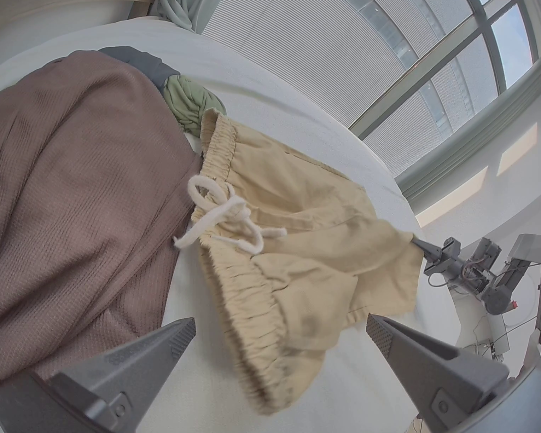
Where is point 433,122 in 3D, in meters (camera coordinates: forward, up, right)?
(1.168, 0.850, 1.415)

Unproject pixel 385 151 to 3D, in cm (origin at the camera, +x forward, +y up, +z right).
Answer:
(142.9, 59.8, 102.3)

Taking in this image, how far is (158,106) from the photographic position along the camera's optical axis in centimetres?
17.9

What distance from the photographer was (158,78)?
19.3 cm

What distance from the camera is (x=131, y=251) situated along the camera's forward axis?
10.7cm

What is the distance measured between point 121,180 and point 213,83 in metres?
0.371

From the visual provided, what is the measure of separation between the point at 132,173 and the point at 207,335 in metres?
0.143

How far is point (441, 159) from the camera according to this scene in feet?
4.304

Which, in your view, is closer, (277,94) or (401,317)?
(401,317)

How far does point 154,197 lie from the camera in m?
0.135

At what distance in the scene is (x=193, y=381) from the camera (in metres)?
0.096

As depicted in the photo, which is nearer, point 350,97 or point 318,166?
point 318,166

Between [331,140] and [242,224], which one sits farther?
[331,140]

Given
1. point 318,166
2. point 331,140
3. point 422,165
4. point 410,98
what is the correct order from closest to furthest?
point 318,166 → point 331,140 → point 410,98 → point 422,165

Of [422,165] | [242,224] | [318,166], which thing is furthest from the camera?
[422,165]

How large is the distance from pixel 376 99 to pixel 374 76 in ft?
0.621

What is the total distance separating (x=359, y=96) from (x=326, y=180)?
1276 mm

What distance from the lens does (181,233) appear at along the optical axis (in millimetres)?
154

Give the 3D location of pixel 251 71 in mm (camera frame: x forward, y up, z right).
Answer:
(629, 582, -81)

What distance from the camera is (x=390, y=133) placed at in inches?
50.69

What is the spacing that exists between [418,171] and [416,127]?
44.3 centimetres

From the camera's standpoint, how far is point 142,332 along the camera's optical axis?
3.63 inches

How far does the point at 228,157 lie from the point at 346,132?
109.9 cm
